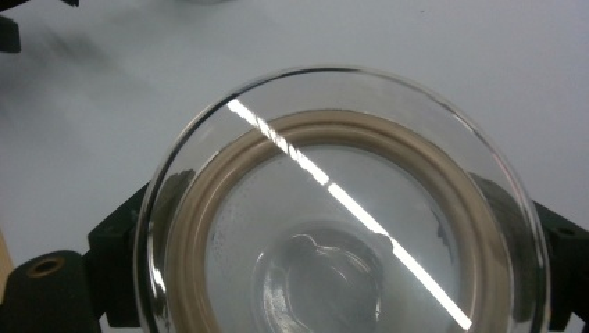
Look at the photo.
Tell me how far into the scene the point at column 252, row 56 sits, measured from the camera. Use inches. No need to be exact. Roughly 11 in from the viewpoint.
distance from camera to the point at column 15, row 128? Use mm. Approximately 251 mm.
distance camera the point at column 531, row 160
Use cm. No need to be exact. Around 19 cm.
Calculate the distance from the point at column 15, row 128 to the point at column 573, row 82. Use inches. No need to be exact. Roughly 17 in in a straight line.
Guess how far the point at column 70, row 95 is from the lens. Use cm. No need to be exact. The camera is 26 cm from the point at column 70, row 95.
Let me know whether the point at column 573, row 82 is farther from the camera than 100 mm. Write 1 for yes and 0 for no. 1
